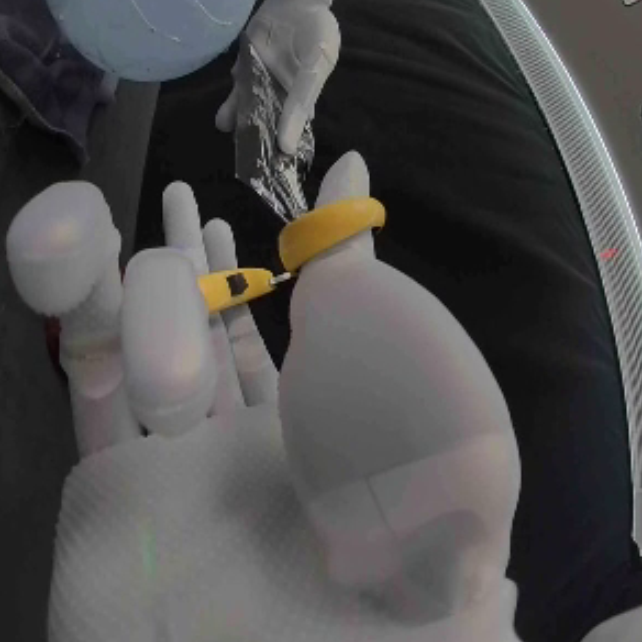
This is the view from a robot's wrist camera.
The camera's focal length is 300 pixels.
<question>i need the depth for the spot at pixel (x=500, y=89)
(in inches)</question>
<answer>40.7 in.</answer>
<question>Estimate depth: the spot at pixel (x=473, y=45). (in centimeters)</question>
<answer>106.1 cm.</answer>
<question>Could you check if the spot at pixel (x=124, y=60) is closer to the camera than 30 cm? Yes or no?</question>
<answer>Yes.</answer>
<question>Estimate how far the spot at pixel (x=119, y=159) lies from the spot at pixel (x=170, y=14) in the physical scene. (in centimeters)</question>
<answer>21.4 cm.</answer>
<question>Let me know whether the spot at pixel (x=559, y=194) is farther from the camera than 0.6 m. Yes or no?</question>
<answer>Yes.</answer>
